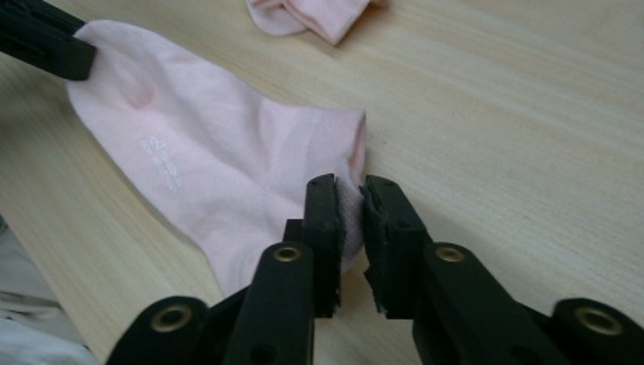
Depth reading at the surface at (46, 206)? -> 18.6 cm
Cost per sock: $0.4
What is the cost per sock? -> $0.4
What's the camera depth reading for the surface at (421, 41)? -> 16.8 cm
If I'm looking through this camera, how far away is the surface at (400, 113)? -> 15.4 cm
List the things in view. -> A pink sock, another pink fabric item, black grippers, a light wooden table and some whitish fabric.
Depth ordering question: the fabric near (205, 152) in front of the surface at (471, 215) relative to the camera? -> nope
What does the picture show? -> A black gripper holds the open end of a pale pink sock over a light wooden table, while another black gripper is at the sock's other end.
